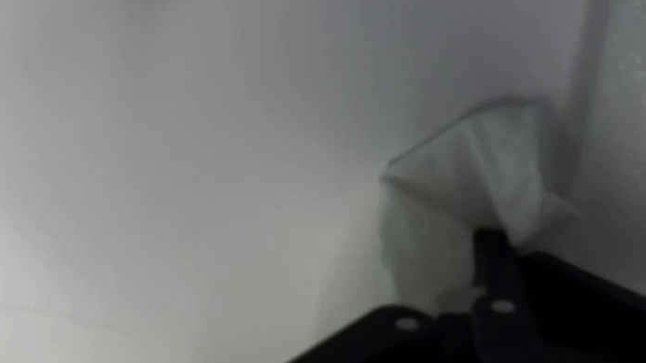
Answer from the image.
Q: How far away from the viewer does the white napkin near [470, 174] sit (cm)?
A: approx. 16.5 cm
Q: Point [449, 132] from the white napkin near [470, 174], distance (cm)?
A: approx. 1.1 cm
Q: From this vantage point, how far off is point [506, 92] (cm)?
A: approx. 16.6 cm
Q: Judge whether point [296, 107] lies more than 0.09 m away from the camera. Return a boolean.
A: true
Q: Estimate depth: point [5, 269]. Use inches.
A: approx. 8.0 in
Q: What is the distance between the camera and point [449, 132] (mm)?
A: approx. 166 mm
